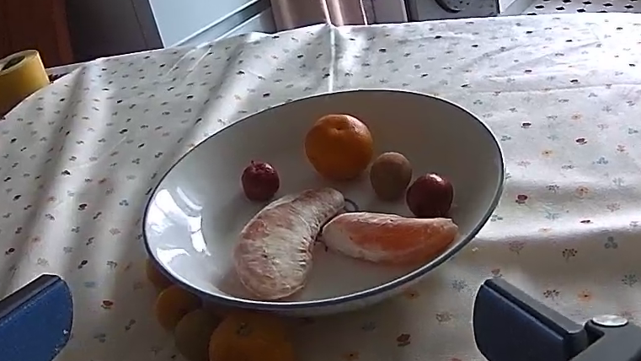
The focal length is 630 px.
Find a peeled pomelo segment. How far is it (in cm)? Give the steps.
Pixel: (273, 253)
Edges: (250, 220), (312, 252)
Size in the image = sqrt((312 - 250)^2 + (252 - 220)^2) = 70 px
Actual size: about 3.9 cm
Depth = focal length * actual size / size in the image = 630 * 3.9 / 70 = 35.1 cm
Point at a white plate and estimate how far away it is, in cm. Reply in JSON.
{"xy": [198, 212], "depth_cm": 39.1}
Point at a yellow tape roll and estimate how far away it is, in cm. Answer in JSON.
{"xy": [20, 74], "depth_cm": 70.1}
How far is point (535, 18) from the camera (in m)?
0.576
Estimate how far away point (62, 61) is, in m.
1.214
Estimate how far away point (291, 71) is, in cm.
60.5
